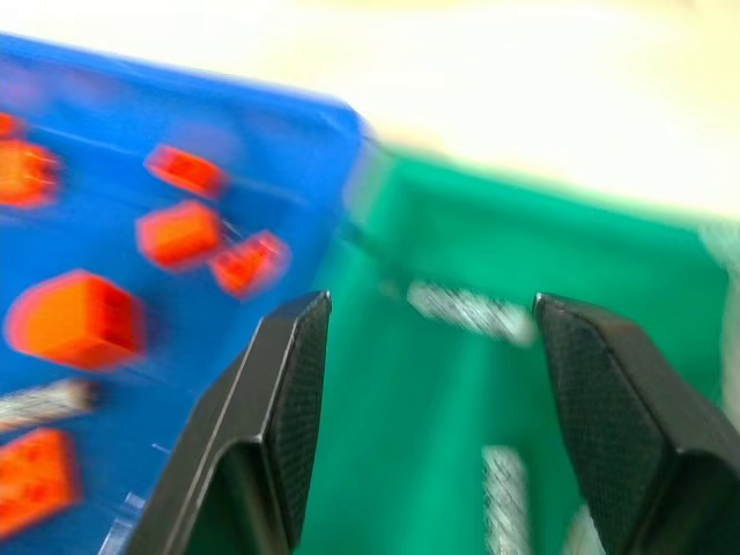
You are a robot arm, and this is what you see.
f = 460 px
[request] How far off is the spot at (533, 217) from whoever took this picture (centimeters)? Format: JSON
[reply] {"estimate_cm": 14.8}
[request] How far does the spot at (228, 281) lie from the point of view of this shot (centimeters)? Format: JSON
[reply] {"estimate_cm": 20.0}
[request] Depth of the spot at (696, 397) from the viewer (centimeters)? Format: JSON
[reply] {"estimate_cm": 6.2}
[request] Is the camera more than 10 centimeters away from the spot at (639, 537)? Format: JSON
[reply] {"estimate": false}
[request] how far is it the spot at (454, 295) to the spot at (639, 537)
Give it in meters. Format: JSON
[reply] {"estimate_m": 0.135}
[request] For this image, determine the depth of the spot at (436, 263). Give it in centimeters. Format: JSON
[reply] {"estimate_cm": 18.8}
